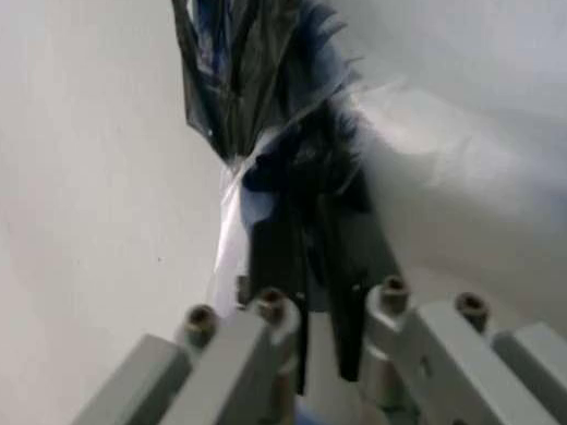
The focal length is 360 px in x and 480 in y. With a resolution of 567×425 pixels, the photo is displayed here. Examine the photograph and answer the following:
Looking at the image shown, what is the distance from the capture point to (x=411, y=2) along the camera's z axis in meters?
0.115

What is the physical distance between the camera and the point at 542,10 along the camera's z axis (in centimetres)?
10.2

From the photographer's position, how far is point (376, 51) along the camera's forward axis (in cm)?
12.1

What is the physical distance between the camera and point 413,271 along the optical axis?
0.122 m

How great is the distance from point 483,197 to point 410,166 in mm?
22

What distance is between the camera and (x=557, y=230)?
3.86 inches

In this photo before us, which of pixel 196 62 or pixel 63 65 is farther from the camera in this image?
pixel 63 65

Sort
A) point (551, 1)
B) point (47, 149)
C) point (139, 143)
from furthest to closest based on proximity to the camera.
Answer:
point (47, 149) > point (139, 143) > point (551, 1)

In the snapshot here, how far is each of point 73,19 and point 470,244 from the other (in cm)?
20.2

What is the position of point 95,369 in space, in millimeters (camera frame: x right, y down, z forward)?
(-158, 100, 292)

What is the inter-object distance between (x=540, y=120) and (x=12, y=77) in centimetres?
28.2

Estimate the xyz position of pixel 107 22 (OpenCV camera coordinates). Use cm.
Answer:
(-8.8, -7.2, 17.3)

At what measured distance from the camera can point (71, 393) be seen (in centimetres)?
33.1

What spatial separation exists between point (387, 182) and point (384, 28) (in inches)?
1.53

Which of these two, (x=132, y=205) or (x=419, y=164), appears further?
(x=132, y=205)

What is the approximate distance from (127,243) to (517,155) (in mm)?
204

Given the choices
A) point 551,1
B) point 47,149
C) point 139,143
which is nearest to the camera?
point 551,1

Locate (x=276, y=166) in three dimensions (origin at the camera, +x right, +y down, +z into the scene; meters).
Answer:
(-0.003, -0.012, 0.124)

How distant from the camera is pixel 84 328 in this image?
0.916ft

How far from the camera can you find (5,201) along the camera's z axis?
10.84 inches

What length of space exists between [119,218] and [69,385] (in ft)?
0.629

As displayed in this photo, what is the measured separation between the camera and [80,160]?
0.217m

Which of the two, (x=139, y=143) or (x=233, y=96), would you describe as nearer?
(x=233, y=96)
